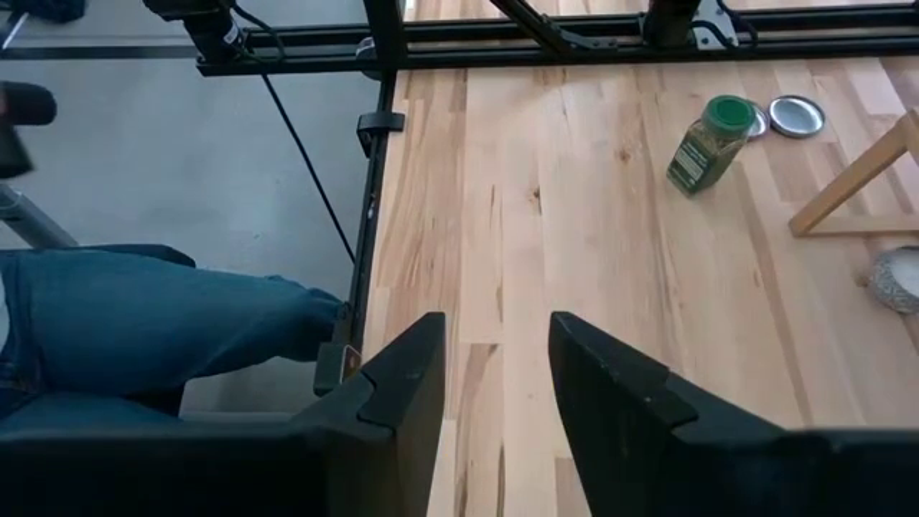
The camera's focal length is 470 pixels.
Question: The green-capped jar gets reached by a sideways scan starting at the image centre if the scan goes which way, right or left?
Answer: right

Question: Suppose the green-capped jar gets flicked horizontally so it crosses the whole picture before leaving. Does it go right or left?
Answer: left

